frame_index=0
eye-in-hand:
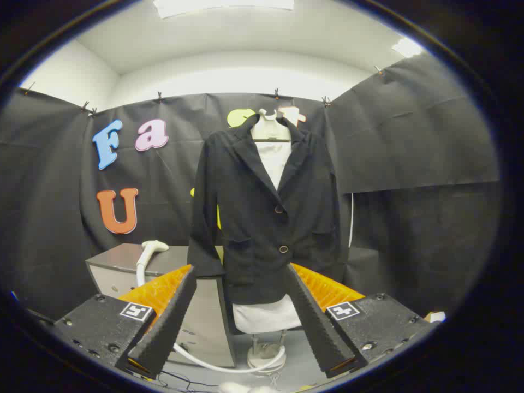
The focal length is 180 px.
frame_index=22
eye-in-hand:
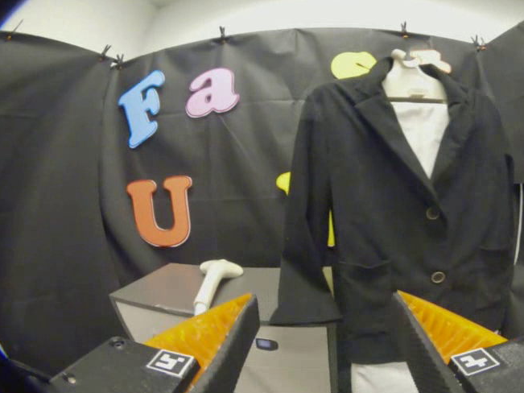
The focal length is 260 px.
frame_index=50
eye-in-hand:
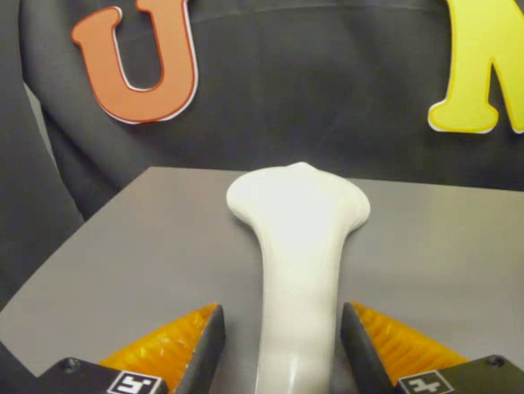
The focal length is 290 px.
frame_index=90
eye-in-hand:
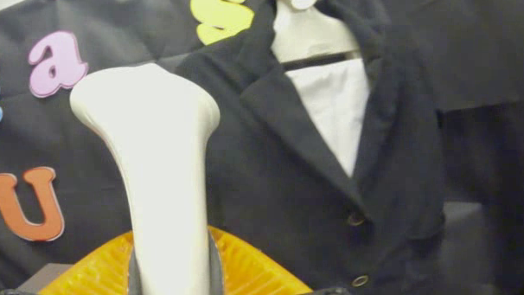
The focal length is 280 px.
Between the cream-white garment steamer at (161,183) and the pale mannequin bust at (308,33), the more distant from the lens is the pale mannequin bust.
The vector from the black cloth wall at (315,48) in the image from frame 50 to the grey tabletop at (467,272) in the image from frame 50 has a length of 379 millimetres.
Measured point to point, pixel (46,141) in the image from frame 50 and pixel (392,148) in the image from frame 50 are 733 millimetres apart.
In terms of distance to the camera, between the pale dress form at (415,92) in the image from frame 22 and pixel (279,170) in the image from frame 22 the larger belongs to pixel (279,170) in the image from frame 22.
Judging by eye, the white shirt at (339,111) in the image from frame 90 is 350 millimetres from the camera.
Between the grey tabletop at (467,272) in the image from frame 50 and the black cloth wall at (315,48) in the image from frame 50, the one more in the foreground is the grey tabletop.
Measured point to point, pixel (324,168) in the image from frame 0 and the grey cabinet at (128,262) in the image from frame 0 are 763 millimetres apart.
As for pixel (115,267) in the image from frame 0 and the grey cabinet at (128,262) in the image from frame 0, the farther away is the grey cabinet at (128,262) in the image from frame 0.
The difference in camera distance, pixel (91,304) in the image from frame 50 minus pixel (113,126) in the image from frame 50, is -339 millimetres.
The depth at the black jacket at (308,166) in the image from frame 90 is 316 millimetres.
